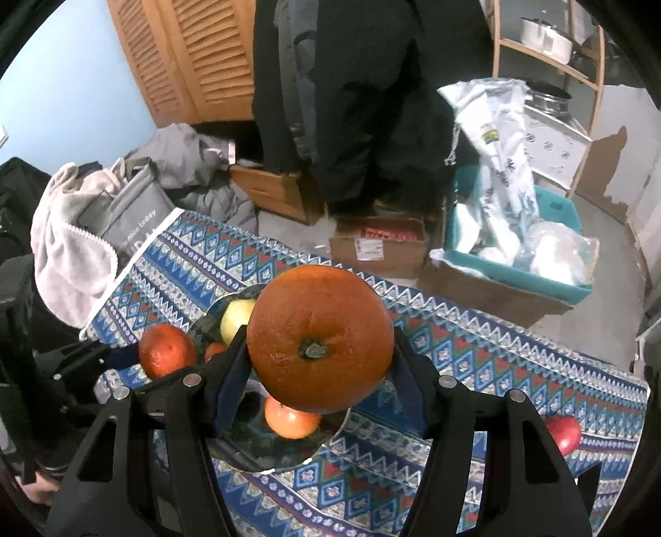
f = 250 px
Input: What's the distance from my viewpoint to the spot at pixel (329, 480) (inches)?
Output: I'd say 8.3 inches.
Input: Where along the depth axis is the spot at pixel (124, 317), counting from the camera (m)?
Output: 0.393 meters, roughly.
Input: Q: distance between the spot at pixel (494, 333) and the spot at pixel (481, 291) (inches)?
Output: Estimated: 7.1 inches.
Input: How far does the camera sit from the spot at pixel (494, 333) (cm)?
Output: Looks like 26.8 centimeters.
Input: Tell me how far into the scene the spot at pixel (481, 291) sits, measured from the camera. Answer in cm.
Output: Roughly 42.2 centimeters from the viewpoint.
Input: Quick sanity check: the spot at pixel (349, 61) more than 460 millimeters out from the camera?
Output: Nope.
